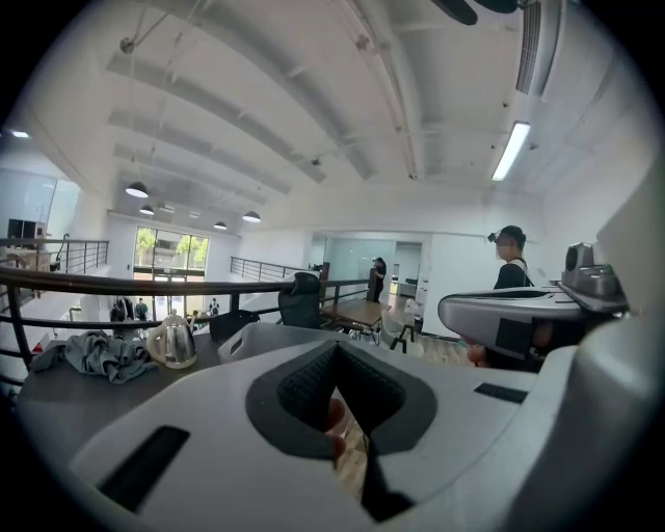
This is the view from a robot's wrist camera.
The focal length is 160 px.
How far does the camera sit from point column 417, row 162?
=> 8.3 feet
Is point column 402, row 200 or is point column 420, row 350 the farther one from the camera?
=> point column 402, row 200
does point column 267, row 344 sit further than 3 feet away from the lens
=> no
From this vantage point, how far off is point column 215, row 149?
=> 9.1 feet
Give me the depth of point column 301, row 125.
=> 7.7 feet
